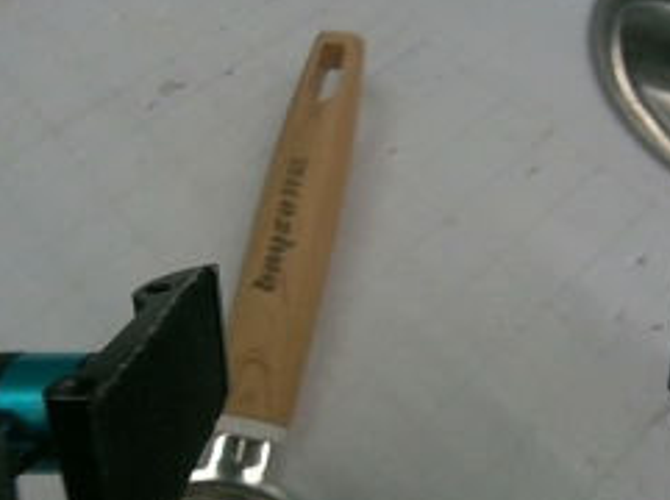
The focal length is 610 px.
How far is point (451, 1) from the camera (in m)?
0.227
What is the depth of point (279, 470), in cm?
15.1
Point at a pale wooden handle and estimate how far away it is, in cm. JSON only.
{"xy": [293, 229], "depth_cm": 15.8}
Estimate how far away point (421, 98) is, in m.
0.206
